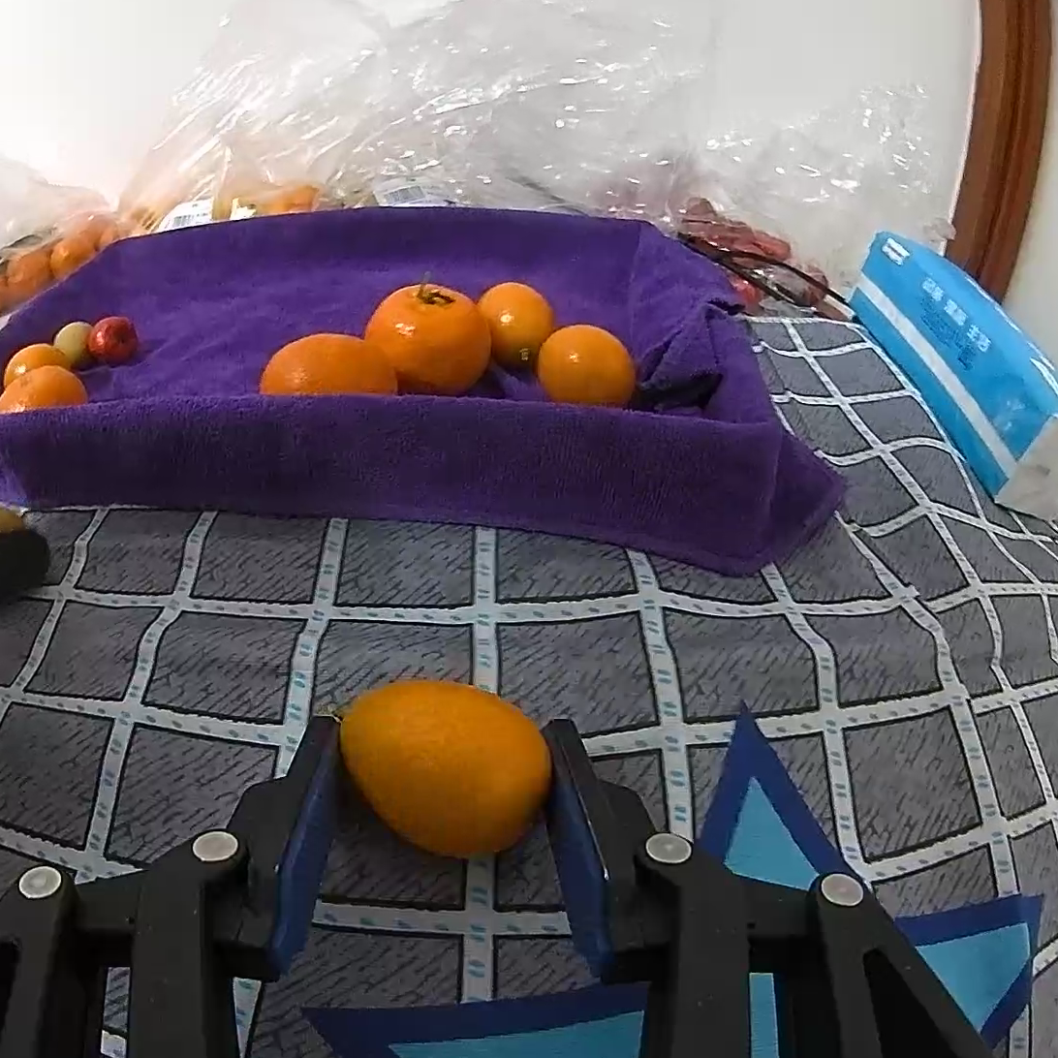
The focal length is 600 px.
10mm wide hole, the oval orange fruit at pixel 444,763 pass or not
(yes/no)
no
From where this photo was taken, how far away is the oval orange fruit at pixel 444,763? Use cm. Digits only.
9.7
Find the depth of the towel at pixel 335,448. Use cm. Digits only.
15.6
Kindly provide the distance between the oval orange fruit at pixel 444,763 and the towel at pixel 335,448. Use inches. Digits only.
3.7
